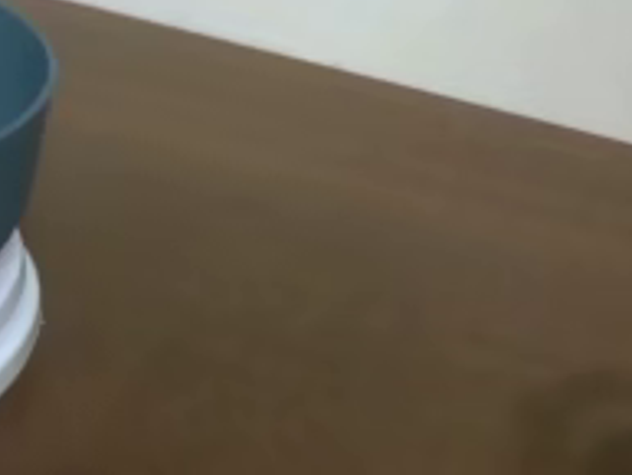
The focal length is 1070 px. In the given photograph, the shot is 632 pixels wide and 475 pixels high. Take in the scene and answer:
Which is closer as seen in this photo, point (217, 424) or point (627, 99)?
point (217, 424)

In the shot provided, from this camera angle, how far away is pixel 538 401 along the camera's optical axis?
39.5 cm

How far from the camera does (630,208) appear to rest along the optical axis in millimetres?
538

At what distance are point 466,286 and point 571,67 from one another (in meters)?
0.199

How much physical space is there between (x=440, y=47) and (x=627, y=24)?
0.356 feet

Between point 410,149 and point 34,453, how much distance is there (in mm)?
275

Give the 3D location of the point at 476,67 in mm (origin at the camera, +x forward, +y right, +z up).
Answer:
(612, 94, 99)

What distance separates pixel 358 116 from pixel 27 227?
19.9 centimetres

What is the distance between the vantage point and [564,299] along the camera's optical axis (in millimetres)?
457

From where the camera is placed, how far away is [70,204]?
1.567ft

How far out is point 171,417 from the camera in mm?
370

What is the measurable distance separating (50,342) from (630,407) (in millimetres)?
212

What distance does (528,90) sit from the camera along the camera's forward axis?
60.9cm

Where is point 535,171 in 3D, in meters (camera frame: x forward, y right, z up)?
(0.558, 0.118, 0.035)

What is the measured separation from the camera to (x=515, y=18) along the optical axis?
0.591 meters

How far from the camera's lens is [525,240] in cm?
49.5

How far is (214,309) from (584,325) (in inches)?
5.98

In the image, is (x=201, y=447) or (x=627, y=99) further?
(x=627, y=99)

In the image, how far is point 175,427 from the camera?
0.366 metres

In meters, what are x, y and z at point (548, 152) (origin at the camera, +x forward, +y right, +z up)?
(0.580, 0.130, 0.047)
